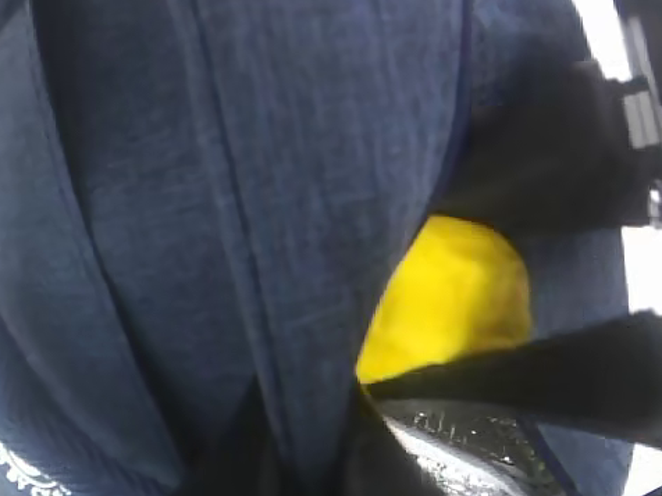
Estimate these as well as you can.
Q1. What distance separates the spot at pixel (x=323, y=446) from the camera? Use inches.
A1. 3.5 inches

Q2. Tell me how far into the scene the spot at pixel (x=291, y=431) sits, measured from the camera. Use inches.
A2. 3.7 inches

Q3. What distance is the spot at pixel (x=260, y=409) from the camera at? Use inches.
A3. 4.0 inches

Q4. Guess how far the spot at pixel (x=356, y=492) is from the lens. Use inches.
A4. 3.1 inches

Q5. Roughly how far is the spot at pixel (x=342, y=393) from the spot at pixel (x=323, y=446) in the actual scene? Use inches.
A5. 0.3 inches

